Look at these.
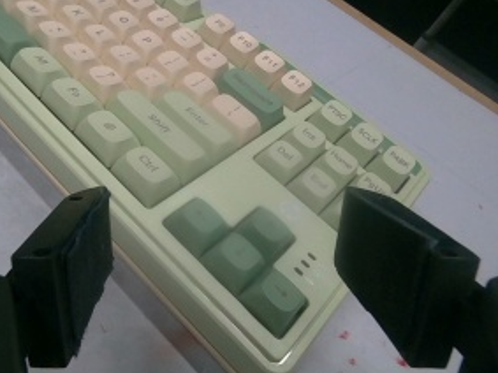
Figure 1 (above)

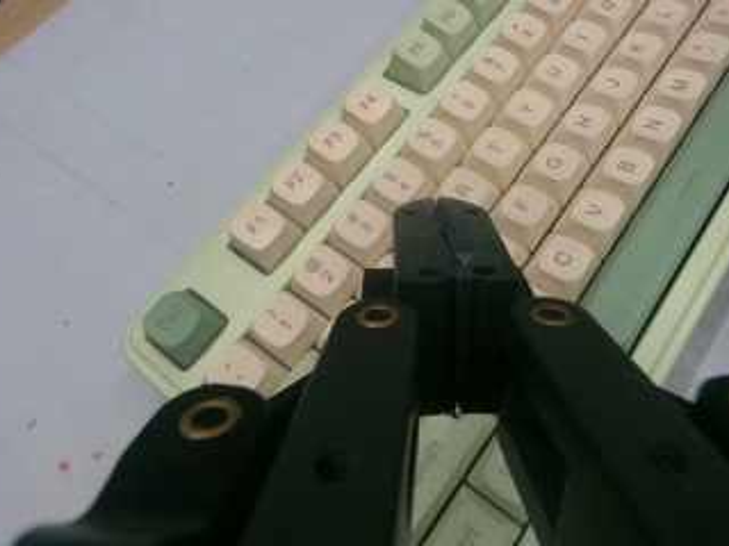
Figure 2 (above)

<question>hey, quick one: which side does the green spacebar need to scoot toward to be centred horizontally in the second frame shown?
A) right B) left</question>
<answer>B) left</answer>
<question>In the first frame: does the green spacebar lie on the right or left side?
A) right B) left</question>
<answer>B) left</answer>
